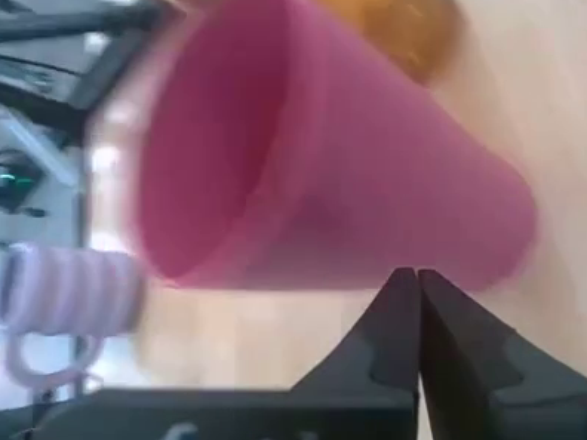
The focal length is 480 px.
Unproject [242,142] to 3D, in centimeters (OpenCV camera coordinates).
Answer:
(-1.5, -2.4, 15.2)

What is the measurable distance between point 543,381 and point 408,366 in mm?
17

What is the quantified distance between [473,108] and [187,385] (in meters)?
0.32

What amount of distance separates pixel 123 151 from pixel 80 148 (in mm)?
144

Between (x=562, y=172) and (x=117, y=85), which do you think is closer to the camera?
(x=562, y=172)

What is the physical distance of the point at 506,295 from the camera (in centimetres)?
17.7

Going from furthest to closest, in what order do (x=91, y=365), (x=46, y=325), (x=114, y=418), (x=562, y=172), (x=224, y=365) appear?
(x=91, y=365) → (x=46, y=325) → (x=224, y=365) → (x=562, y=172) → (x=114, y=418)

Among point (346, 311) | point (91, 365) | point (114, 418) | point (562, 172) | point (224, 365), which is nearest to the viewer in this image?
point (114, 418)

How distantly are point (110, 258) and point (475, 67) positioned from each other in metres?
0.42

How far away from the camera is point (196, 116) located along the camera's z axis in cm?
14.5

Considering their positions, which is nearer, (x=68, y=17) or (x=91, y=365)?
(x=91, y=365)

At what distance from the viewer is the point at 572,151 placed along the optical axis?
168mm

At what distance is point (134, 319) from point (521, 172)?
417 millimetres

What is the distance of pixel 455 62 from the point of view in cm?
21.5

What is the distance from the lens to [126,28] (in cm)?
60.5

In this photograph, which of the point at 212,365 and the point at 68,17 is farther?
the point at 68,17

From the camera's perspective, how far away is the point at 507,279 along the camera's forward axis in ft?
0.58

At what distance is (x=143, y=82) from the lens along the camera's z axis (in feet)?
1.96

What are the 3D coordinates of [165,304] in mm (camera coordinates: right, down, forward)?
(-114, 77, 460)

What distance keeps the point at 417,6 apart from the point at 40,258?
399 millimetres

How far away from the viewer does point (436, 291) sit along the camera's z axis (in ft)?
0.30

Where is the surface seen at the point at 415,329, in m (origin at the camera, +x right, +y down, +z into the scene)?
(0.019, 0.017, 0.074)

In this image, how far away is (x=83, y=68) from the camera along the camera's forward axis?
0.69 m
